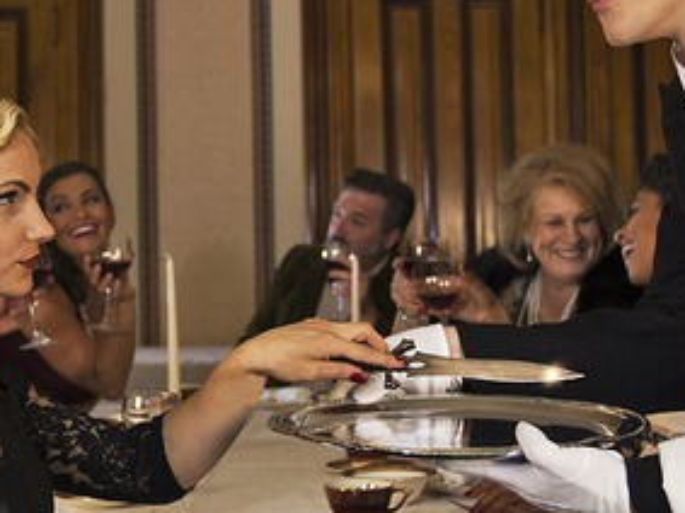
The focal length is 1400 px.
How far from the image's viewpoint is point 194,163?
6.04 m

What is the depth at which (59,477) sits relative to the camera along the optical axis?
71.7 inches

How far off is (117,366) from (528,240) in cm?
110

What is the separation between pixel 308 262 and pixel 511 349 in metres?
2.99

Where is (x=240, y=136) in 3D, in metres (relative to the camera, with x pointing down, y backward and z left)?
(-0.51, -6.02, 0.43)

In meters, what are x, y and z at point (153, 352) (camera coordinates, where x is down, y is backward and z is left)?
(0.38, -5.61, 0.74)

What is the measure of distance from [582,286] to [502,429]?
1952mm

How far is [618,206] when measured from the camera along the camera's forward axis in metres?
3.54

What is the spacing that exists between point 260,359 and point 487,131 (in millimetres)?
4391

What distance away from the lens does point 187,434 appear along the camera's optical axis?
1804mm

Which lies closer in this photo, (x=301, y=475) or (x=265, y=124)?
(x=301, y=475)

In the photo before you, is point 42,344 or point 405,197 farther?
point 405,197

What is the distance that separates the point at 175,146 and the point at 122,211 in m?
0.36

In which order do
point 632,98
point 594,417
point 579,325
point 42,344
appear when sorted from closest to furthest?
point 594,417 → point 579,325 → point 42,344 → point 632,98

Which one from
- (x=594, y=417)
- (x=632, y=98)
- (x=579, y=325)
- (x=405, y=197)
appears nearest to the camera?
(x=594, y=417)

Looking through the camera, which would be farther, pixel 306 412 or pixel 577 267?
pixel 577 267

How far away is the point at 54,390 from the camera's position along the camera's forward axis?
3434mm

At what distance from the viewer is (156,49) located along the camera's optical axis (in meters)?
6.07

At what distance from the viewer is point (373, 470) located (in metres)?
2.27

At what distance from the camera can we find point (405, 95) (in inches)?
237

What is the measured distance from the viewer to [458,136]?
5.96 m

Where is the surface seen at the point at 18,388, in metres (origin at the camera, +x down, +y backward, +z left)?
(0.17, -1.84, 0.42)

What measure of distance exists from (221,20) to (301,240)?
995 mm
